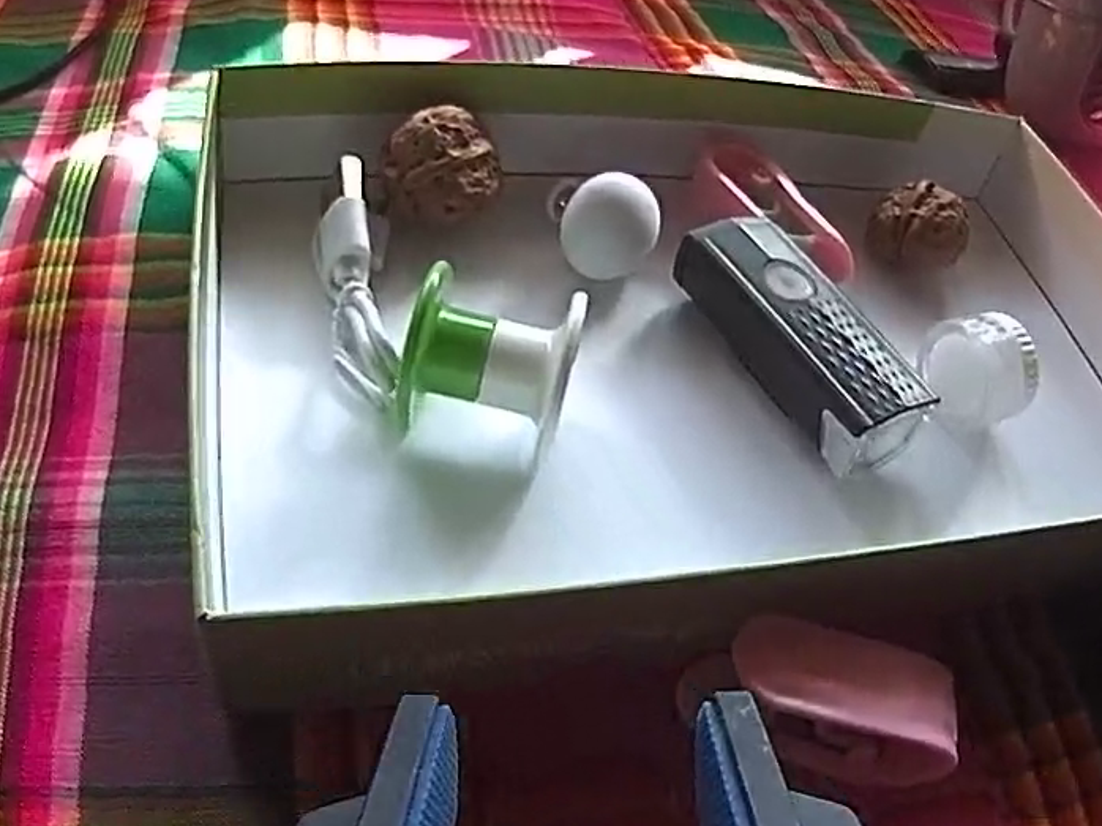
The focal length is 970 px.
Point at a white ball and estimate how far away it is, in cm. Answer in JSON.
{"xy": [611, 217], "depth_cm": 21.9}
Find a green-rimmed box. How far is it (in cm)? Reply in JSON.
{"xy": [365, 559], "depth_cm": 17.4}
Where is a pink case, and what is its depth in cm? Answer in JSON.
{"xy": [856, 709], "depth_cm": 15.0}
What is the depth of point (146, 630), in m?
0.159
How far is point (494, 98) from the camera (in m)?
0.232
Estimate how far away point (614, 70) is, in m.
0.234
